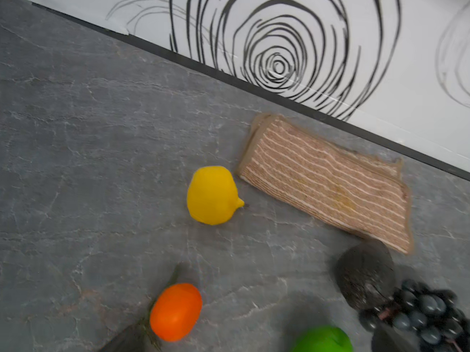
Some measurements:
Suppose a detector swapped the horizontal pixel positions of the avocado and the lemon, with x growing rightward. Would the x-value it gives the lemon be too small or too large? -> too large
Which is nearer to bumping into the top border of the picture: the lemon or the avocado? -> the lemon
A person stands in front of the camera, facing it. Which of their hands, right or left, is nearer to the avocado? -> left
